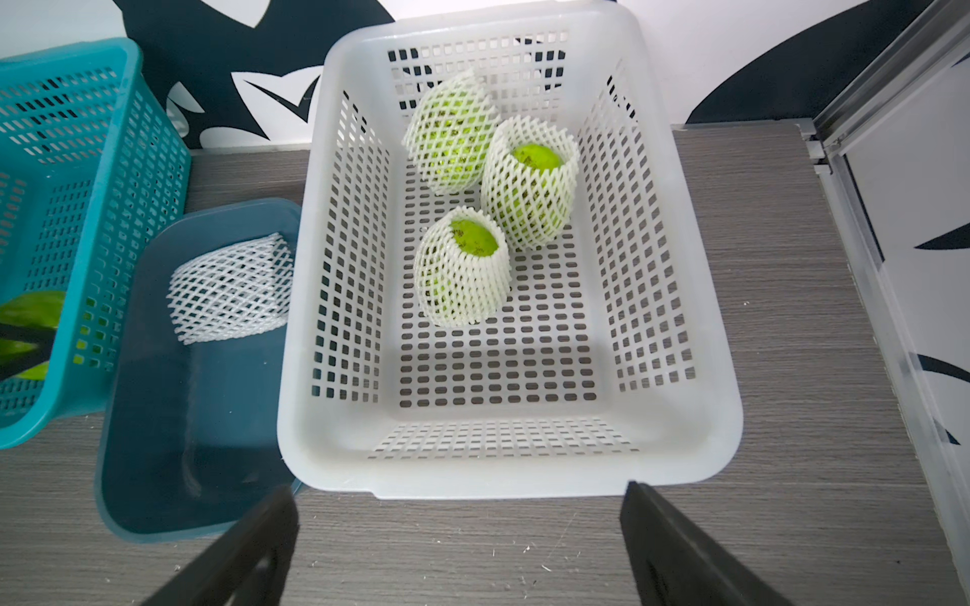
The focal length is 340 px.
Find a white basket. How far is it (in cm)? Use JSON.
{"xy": [577, 396], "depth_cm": 28.6}
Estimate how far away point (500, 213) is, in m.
0.288
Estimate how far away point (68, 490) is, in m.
0.317
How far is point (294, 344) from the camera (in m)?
0.216
